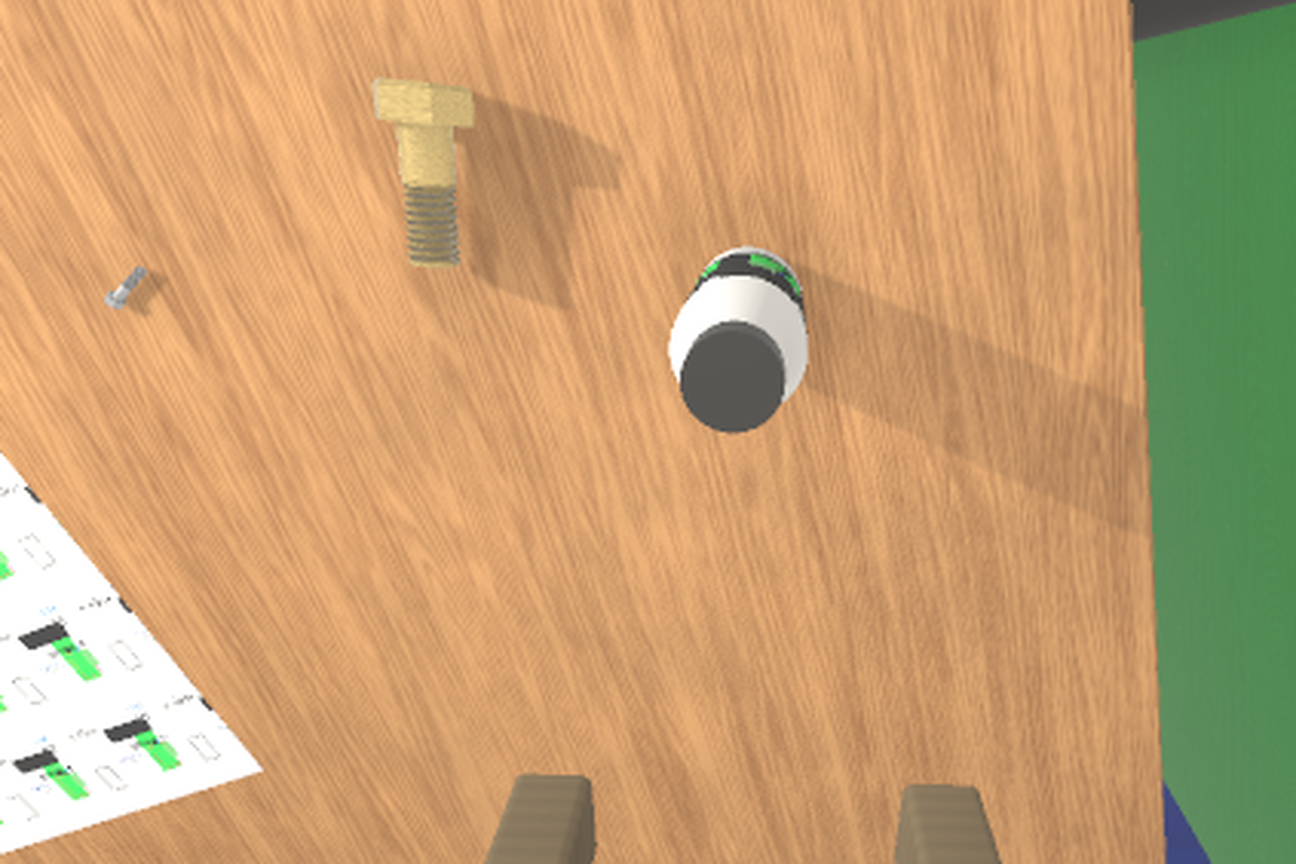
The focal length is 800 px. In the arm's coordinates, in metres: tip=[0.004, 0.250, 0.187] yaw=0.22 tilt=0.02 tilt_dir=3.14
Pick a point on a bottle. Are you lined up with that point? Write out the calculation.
Bottle: at (736, 350)
Going straight down, the gripper lands at: (771, 351)
Gap right in the picture ≈ -0.010 m
Gap up in the picture ≈ 0.030 m
Picture right, in the arm's axes = (cos(yaw), sin(yaw)) = (cos(0.22), sin(0.22)) = (0.976, 0.218)
Picture up, in the arm's axes = (-sin(yaw), cos(yaw)) = (-0.218, 0.976)
Move = gap right * picture right + gap up * picture up = -0.010 * (0.976, 0.218) + 0.030 * (-0.218, 0.976) = (-0.016, 0.027) m
New position = tip + move = (0.004, 0.250) + (-0.016, 0.027) = (-0.012, 0.277) m
Length of the move = sqrt((-0.016)^2 + 0.027^2) = 0.031 m
Lined up (within 0.02 m)? 0.031 >= 0.02, so no
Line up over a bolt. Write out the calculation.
Bolt: at (427, 160)
Going straight down, the gripper lands at: (771, 351)
Gap right in the picture ≈ -0.127 m
Gap up in the picture ≈ 0.073 m
Picture right, in the arm's axes = (cos(yaw), sin(yaw)) = (cos(0.22), sin(0.22)) = (0.976, 0.218)
Picture up, in the arm's axes = (-sin(yaw), cos(yaw)) = (-0.218, 0.976)
Move = gap right * picture right + gap up * picture up = -0.127 * (0.976, 0.218) + 0.073 * (-0.218, 0.976) = (-0.140, 0.044) m
New position = tip + move = (0.004, 0.250) + (-0.140, 0.044) = (-0.136, 0.294) m
Length of the move = sqrt((-0.140)^2 + 0.044^2) = 0.147 m
Lined up before moving (within 0.02 m)? 0.147 >= 0.02, so no
